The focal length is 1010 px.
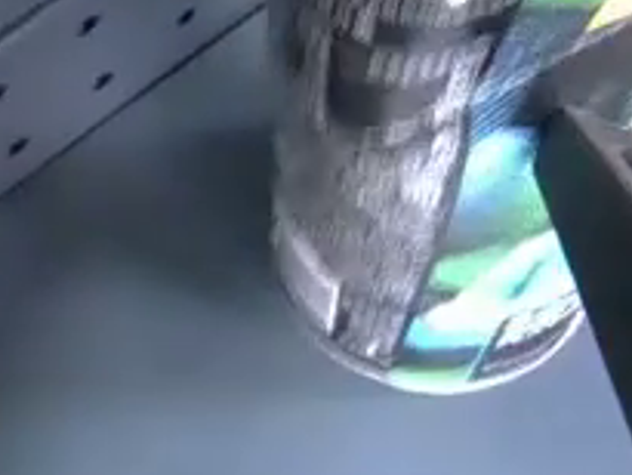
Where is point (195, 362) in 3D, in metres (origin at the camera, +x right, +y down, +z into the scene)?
(-0.026, 0.027, 0.217)

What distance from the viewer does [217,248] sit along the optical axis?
22.6 centimetres

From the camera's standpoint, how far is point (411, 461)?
0.712 feet

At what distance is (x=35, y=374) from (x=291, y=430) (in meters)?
0.055

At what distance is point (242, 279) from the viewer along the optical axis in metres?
0.225

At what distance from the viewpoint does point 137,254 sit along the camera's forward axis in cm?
22.3

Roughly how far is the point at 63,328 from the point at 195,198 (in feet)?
0.138

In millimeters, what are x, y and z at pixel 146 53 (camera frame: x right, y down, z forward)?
(-37, -40, 219)

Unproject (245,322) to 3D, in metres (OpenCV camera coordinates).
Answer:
(-0.016, 0.018, 0.222)

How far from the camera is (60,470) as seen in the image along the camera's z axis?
20.6 centimetres

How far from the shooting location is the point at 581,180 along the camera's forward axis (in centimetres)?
12.5

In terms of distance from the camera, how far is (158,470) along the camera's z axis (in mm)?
209

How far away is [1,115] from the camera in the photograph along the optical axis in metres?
0.195

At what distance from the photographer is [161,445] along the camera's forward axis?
0.211 meters
